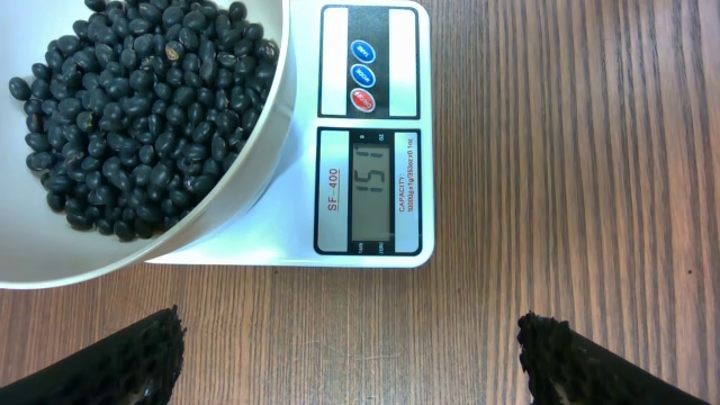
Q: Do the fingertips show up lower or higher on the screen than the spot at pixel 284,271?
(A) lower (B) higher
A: (A) lower
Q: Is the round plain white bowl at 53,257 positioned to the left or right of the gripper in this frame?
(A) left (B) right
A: (A) left
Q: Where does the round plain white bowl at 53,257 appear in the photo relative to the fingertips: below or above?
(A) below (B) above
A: (B) above
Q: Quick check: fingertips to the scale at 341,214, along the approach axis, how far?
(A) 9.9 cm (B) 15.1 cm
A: (A) 9.9 cm
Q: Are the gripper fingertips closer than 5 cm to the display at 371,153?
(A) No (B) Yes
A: (A) No
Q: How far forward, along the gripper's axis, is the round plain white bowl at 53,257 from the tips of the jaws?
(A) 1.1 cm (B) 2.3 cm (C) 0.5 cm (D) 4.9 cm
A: (D) 4.9 cm
